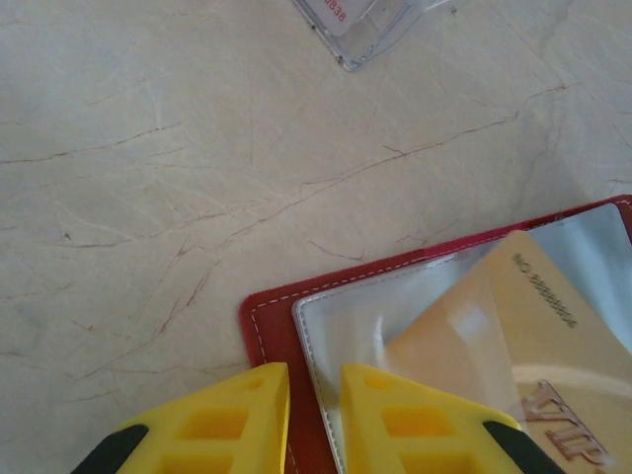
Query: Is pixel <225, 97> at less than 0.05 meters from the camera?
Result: No
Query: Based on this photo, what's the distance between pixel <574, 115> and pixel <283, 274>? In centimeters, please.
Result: About 15.0 centimeters
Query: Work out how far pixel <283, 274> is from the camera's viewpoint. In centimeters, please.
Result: About 10.5 centimeters
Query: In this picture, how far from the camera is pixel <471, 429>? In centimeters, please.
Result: About 6.1 centimeters
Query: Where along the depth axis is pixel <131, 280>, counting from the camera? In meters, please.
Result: About 0.091 meters
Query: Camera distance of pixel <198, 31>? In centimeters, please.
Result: About 11.0 centimeters
